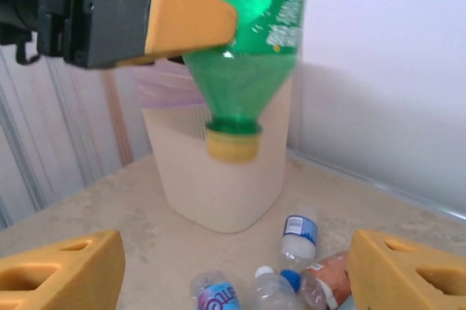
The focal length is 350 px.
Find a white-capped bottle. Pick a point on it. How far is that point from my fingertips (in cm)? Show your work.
Where the fingertips would meet: pixel (236, 245), depth ≈ 9.4 cm
White-capped bottle: pixel (299, 239), depth ≈ 52.5 cm
Ahead = object depth - fingertip depth = 52.5 - 9.4 = 43.1 cm
Right of the fingertips ≈ 9.9 cm
Down from the fingertips ≈ 14.6 cm
Distance = sqrt(ahead^2 + right^2 + down^2) = sqrt(43.1^2 + 9.9^2 + 14.6^2) = 46.6 cm
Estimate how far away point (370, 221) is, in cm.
61.9
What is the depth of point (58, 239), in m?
0.62
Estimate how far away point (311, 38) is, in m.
0.79
